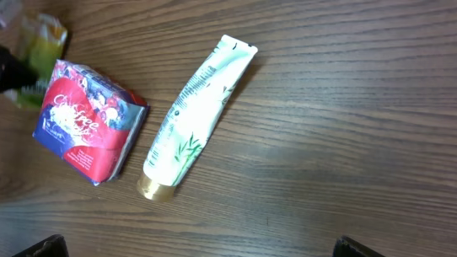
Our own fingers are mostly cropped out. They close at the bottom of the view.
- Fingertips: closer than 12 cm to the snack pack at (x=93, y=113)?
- nope
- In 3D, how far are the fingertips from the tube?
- ~22.4 cm
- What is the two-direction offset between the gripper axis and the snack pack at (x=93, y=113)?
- 13.0 cm left, 2.6 cm down
